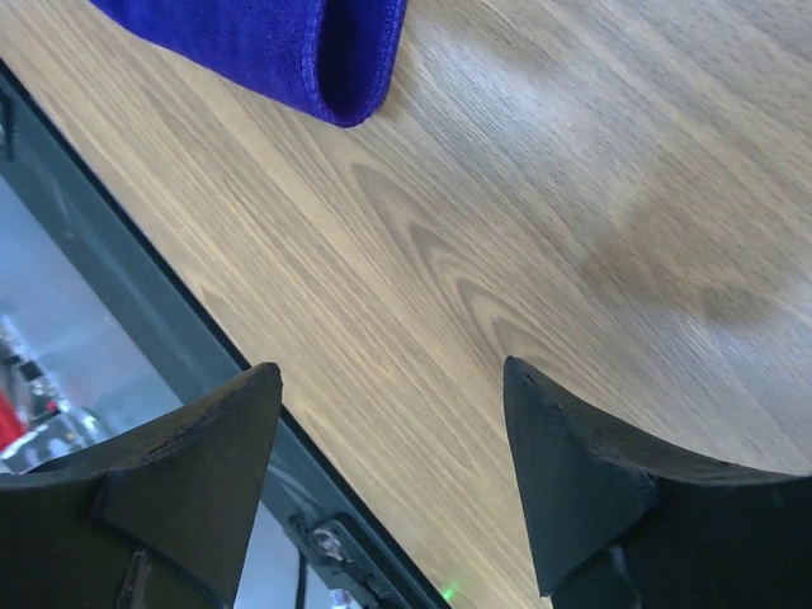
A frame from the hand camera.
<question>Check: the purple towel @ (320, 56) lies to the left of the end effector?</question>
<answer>yes</answer>
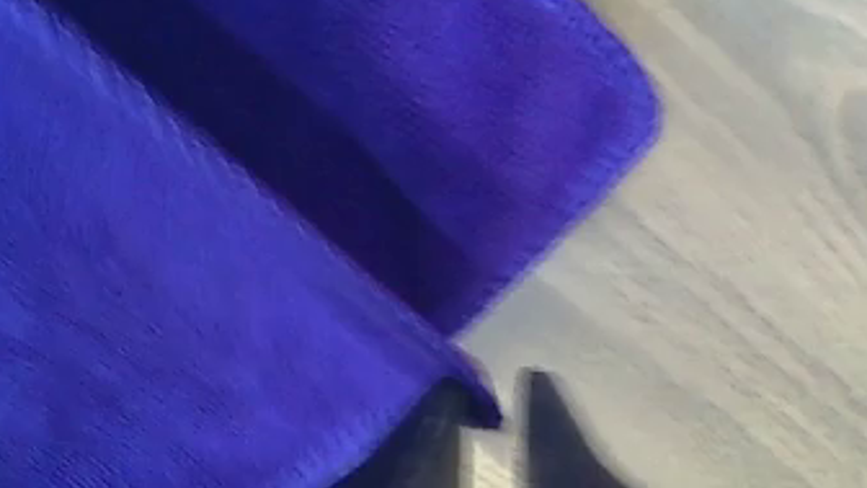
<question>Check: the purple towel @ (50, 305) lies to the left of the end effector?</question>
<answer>yes</answer>
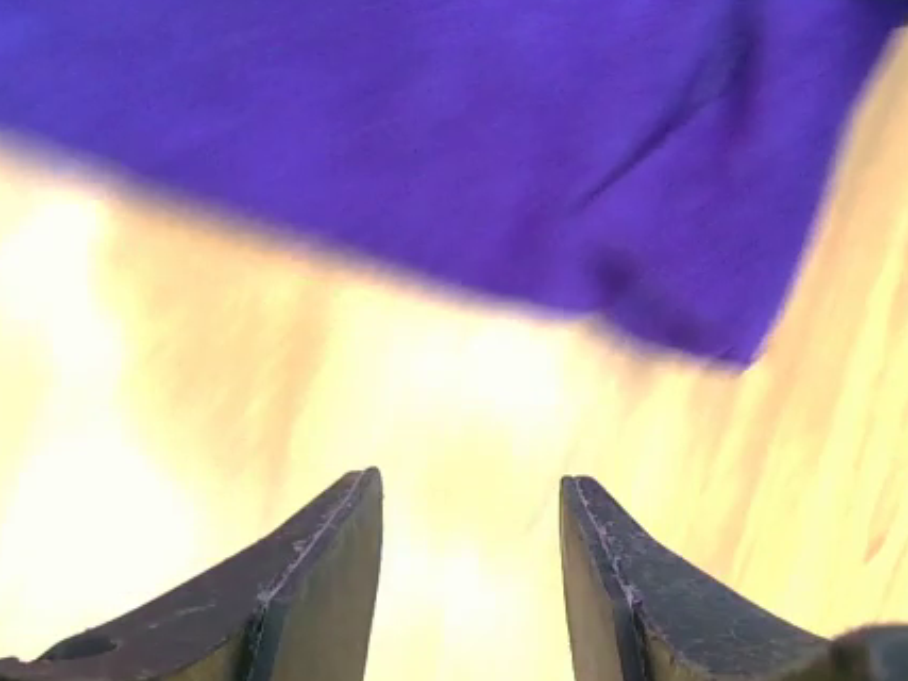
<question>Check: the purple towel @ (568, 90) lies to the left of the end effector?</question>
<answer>no</answer>
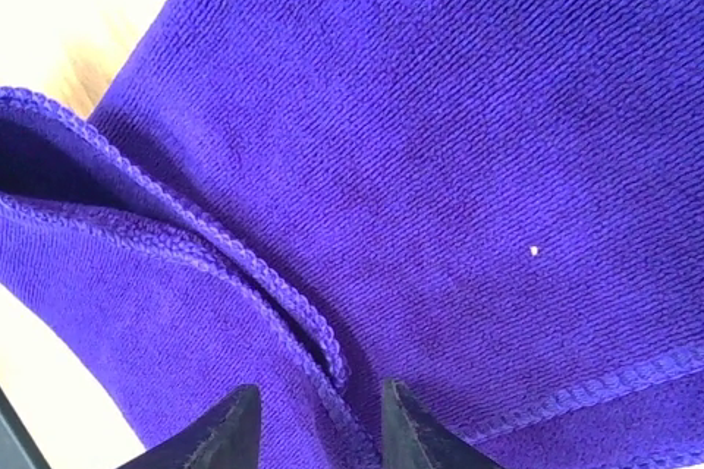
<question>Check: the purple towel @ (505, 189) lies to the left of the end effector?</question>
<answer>no</answer>
